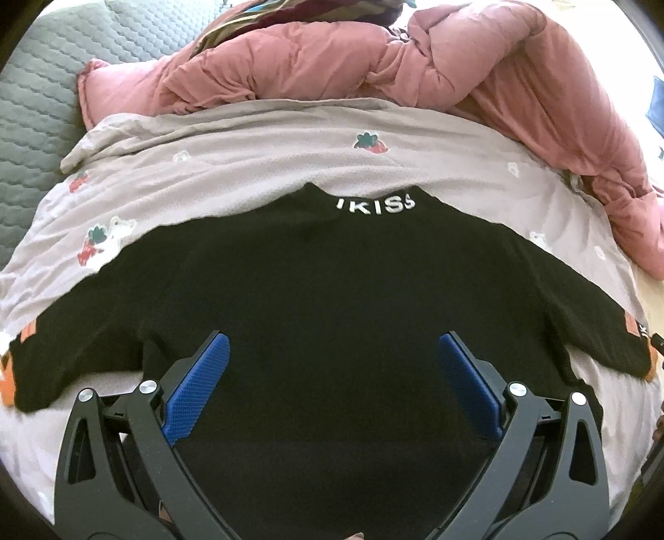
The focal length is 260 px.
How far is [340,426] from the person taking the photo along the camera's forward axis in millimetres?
137

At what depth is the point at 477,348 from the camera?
180mm

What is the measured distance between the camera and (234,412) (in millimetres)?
140

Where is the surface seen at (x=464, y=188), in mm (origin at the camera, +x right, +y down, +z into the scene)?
(185, -107, 313)

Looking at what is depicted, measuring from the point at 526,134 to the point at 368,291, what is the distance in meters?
0.537

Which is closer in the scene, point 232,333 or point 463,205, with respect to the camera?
point 232,333

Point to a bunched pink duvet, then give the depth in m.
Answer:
(374,62), 0.364 m

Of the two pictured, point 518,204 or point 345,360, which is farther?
point 518,204

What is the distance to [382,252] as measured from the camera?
0.234 meters

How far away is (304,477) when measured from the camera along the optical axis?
0.107m

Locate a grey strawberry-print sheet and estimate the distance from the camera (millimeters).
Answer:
(249, 154), 337 millimeters

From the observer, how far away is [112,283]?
7.42 inches

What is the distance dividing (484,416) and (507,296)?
19.4 cm

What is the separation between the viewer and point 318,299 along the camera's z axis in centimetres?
20.2

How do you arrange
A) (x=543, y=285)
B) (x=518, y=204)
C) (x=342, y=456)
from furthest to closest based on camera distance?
(x=518, y=204)
(x=543, y=285)
(x=342, y=456)

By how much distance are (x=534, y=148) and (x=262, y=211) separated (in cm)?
57.9

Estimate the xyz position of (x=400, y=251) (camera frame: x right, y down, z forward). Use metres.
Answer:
(0.065, -0.013, 0.236)

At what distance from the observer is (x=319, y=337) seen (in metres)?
0.179

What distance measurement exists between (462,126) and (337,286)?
0.431 meters

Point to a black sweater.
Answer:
(324,283)
